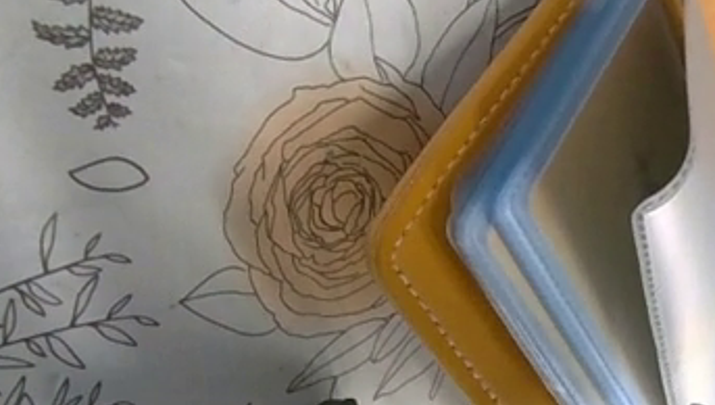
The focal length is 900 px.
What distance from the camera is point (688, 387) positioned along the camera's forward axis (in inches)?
5.86

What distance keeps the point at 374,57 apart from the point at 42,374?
6.3 cm

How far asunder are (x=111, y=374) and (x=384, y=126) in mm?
53

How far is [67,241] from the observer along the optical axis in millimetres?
121

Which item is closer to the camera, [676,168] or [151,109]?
[151,109]

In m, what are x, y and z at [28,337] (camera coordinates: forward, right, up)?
(0.122, -0.041, -0.018)

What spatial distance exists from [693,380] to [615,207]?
3.8cm

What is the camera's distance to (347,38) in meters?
0.13

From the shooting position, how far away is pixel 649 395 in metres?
0.14

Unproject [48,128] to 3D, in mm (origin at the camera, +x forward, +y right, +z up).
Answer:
(117, -36, 8)

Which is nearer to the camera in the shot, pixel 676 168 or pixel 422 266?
pixel 422 266

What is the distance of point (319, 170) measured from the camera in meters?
0.14

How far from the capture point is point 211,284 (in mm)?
133

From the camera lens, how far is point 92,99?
0.388ft

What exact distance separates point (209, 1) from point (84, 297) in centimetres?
4.1

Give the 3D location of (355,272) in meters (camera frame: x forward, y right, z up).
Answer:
(0.145, 0.000, -0.011)

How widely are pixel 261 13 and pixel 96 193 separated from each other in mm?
31

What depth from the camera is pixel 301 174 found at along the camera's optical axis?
0.444 ft

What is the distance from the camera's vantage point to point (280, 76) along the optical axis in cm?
13.0

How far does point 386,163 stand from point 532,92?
0.086 feet
